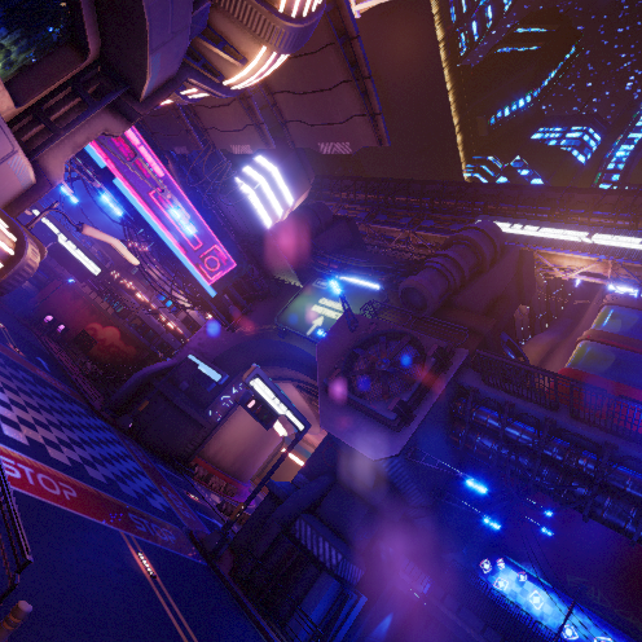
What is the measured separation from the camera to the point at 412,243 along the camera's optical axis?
5690 cm

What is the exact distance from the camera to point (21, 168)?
4.41 meters

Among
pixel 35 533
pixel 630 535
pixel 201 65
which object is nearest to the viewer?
pixel 201 65

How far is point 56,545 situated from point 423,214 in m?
56.2

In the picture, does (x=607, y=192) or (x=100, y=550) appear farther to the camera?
(x=607, y=192)

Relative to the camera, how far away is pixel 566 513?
29541 millimetres

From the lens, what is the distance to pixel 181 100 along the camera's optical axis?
325 inches

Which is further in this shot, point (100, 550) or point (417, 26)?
point (417, 26)

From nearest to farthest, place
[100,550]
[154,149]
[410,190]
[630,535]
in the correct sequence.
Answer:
[100,550] < [630,535] < [154,149] < [410,190]

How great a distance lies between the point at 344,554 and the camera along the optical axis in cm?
1678

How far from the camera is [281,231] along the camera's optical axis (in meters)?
36.8

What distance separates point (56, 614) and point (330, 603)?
463 inches

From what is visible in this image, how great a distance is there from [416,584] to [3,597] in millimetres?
22225

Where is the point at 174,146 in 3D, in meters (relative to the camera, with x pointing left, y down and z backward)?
(6.76, -7.94, -19.66)

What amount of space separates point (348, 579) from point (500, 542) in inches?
715

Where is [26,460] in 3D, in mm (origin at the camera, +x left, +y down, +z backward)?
(9572, 4553, -13251)

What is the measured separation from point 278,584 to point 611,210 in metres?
47.3

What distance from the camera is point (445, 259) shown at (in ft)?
83.9

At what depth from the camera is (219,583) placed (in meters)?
15.9

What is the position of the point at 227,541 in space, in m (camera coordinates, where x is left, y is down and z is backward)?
(4.15, 9.79, -17.74)

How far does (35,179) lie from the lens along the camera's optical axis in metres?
5.02

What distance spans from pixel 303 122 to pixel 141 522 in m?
15.5

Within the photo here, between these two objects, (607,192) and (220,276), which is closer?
(220,276)
